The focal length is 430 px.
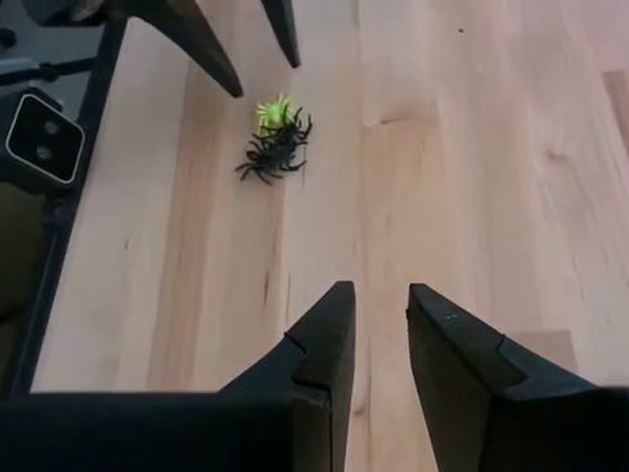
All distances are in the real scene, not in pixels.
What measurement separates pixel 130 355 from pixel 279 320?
84mm

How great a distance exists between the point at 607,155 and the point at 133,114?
29.2 centimetres

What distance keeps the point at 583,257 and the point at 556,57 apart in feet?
0.390

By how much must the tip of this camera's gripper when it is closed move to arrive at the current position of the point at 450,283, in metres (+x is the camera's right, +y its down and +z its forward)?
(0.045, 0.004, 0.089)

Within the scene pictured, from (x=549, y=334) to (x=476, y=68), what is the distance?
153mm

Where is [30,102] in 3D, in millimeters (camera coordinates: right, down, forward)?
(-165, -78, 261)

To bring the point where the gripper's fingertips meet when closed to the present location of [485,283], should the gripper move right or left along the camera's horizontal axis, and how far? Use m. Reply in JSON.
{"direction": "right", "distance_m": 0.060}

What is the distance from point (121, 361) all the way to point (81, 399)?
0.217 metres

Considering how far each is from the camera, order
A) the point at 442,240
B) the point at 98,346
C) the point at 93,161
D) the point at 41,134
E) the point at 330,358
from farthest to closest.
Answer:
the point at 93,161, the point at 41,134, the point at 98,346, the point at 442,240, the point at 330,358

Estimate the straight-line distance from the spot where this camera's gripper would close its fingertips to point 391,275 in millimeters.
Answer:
100

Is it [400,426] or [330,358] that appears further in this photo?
[400,426]

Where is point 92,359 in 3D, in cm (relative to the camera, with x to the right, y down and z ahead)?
(-11.8, 6.6, 23.7)

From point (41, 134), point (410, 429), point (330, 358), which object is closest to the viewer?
point (330, 358)

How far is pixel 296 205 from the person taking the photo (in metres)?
0.238

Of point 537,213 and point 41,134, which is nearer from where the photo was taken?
point 537,213

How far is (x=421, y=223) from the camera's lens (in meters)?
0.213

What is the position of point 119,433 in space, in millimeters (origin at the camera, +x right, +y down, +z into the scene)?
(-17, 17, 38)

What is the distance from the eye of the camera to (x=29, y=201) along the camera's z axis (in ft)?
0.976

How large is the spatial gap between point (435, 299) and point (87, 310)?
0.729 feet

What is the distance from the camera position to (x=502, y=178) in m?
0.209

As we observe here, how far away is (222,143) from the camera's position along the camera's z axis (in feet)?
0.888

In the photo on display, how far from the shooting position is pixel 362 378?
0.631 ft

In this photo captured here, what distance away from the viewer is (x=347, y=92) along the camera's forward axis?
0.258m

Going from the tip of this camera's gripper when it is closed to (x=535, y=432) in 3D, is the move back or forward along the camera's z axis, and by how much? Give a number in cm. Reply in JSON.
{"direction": "back", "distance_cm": 6.0}

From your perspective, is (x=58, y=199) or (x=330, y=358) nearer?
(x=330, y=358)

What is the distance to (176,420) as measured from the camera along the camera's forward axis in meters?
0.037

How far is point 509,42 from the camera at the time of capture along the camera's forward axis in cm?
23.9
